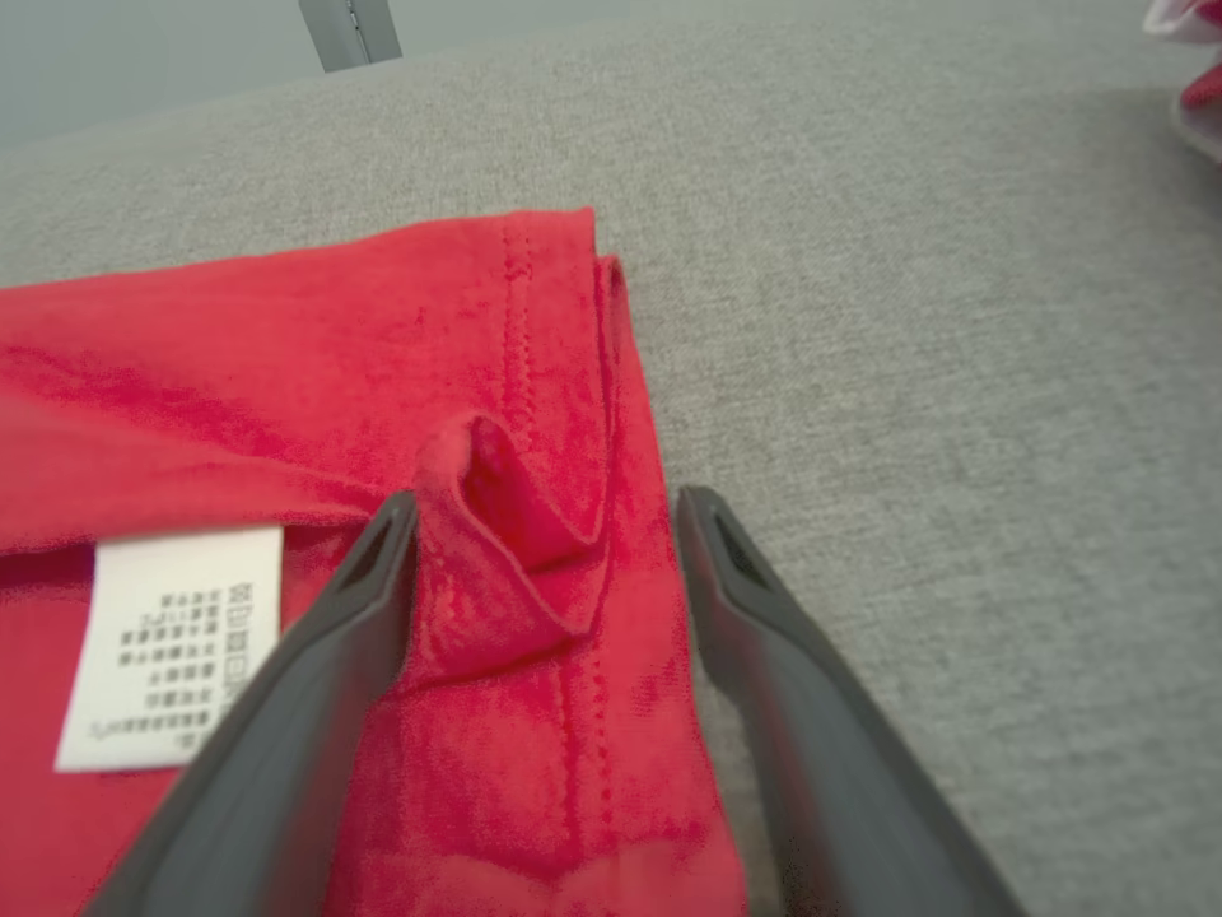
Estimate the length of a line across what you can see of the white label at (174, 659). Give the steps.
Physical size ≈ 3.2 cm
Opposite edges: (153, 768), (199, 533)
Size in pixels = sqrt((199 - 153)^2 + (768 - 533)^2) = 239 px
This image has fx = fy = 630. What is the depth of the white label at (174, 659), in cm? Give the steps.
Distance = focal length * physical size / size in pixels = 630 * 3.2 / 239 = 8.4 cm
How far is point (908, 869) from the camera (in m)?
0.06
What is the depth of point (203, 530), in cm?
9.7
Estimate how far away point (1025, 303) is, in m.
0.11
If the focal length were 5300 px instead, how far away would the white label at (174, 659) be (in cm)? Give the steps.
Distance = focal length * physical size / size in pixels = 5300 * 3.2 / 239 = 71.0 cm
